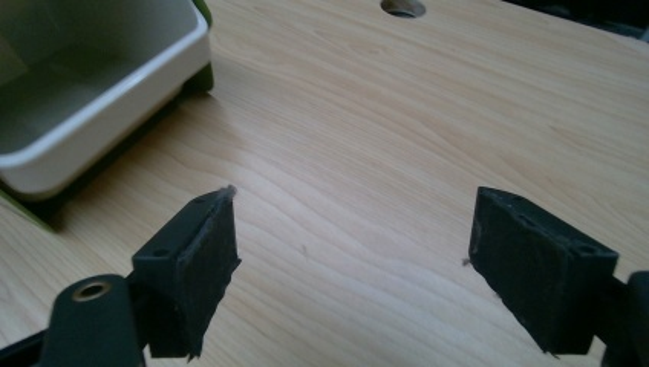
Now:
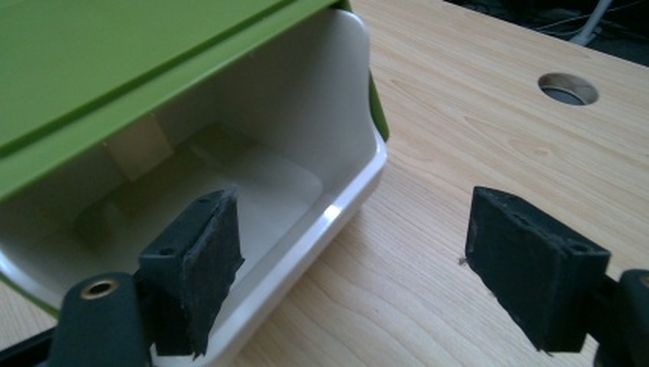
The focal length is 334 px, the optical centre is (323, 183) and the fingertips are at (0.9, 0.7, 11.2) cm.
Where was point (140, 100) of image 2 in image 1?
out of view
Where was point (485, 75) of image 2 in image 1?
[336, 0]
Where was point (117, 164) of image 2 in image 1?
out of view
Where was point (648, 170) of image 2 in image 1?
[454, 60]
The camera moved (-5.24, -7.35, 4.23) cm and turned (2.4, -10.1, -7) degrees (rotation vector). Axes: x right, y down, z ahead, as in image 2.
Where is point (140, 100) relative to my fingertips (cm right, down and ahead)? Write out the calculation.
In image 1: out of view, so can't triangulate
Depth: about 10.4 cm
Right of the camera = (x - centre x) * depth / focal length = (140 - 323) * 10.4 / 334 = -5.7 cm
Down from the camera = (y - centre y) * depth / focal length = (100 - 183) * 10.4 / 334 = -2.6 cm
From the fingertips = (right, down, depth) - fingertips = (-5.7, -2.6, 10.4) - (0.9, 0.7, 11.2) = (-6.6, -3.3, -0.8) cm
Between the fingers? no
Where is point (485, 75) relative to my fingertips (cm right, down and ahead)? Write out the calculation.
In image 1: (336, 0)
Lens distortion: small
With the camera's turn undone = (336, 0) rotated by (-2.4, 10.1, 7) degrees = (417, 19)
Disparity in x = 417 - 485 = -68 px
Pixels from centre = 417 - 323 = 94 px
Depth = (focal length * move right - pixels from centre * move ahead) / disparity = (334 * (-5.24) - 94 * 4.23) / (-68) = (-1750.16 - 397.62) / (-68) = -2147.78 / (-68) = 31.6 cm
Right of the camera: about 15.5 cm
Down from the camera: about -10.3 cm
From the fingertips = (right, down, depth) - fingertips = (15.5, -10.3, 31.6) - (0.9, 0.7, 11.2) = (14.6, -11.0, 20.4) cm
Between the fingers? no
